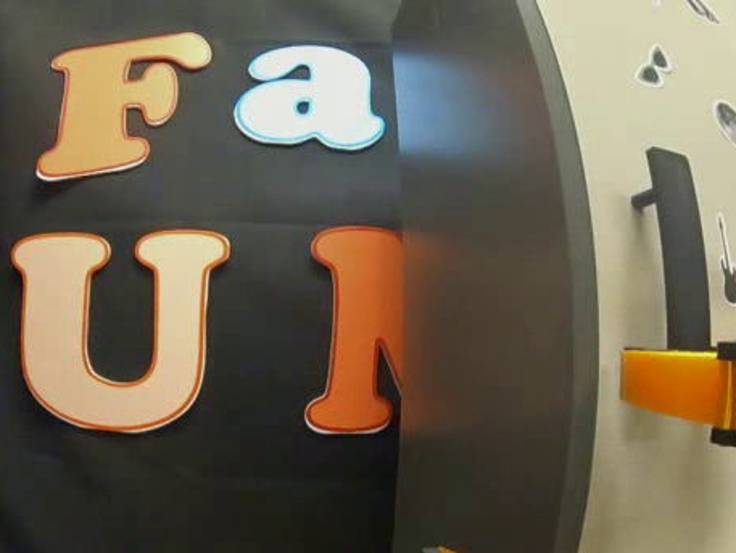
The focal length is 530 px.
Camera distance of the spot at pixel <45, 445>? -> Approx. 57.2 cm
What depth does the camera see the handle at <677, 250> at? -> Approx. 24.5 cm
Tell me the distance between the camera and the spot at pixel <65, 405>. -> Approx. 58.9 cm
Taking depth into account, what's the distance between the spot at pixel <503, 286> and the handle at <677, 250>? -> Approx. 12.6 cm
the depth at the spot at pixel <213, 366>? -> Approx. 63.5 cm
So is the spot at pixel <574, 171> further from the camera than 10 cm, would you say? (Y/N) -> Y
